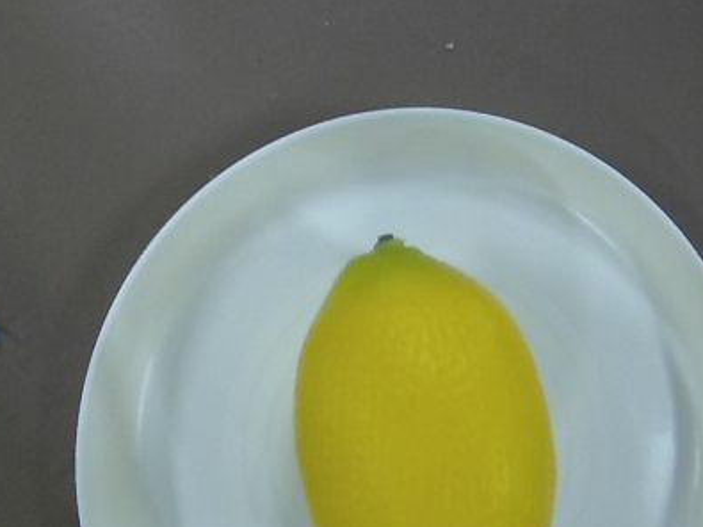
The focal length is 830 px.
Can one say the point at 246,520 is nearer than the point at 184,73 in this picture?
Yes

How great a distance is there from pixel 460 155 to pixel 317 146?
0.039m

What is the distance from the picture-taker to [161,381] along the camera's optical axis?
0.727ft

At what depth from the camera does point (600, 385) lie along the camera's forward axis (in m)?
0.227

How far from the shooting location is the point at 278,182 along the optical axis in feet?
0.738

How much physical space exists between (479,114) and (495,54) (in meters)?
0.031

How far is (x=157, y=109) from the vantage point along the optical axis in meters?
0.241

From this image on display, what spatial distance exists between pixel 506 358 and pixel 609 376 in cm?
4.3

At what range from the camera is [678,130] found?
246 mm

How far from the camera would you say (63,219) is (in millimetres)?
236

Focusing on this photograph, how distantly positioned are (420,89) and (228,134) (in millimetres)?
58

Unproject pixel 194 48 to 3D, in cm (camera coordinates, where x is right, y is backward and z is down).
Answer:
(-4.5, -24.4, -6.2)

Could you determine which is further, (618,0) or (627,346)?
(618,0)

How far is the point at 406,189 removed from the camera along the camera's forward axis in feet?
0.760

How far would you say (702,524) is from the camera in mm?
220

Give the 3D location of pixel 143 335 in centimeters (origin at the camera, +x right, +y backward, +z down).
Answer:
(-5.5, -22.0, 1.9)

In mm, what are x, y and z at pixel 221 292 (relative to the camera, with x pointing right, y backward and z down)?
(-35, -226, 8)

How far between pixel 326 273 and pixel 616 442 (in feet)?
0.306

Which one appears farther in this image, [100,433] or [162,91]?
[162,91]

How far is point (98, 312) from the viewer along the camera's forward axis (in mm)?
234

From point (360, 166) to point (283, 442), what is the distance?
79mm
